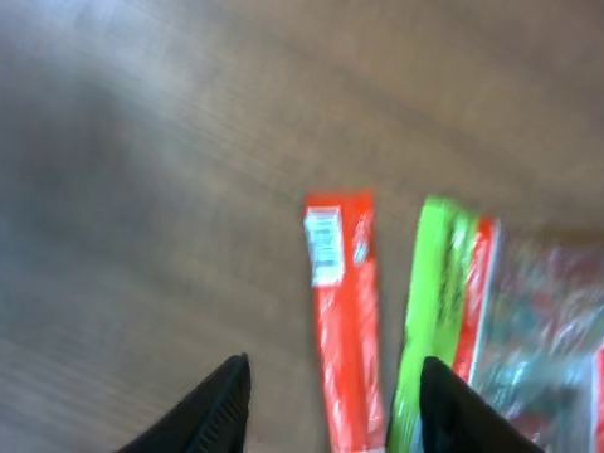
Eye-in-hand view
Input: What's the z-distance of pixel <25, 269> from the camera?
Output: 196 millimetres
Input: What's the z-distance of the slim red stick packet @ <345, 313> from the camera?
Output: 202 millimetres
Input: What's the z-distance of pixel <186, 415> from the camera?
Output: 66 millimetres
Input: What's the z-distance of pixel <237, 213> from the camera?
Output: 200 millimetres
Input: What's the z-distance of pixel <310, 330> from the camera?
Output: 202 millimetres
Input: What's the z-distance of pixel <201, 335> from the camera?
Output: 200 millimetres
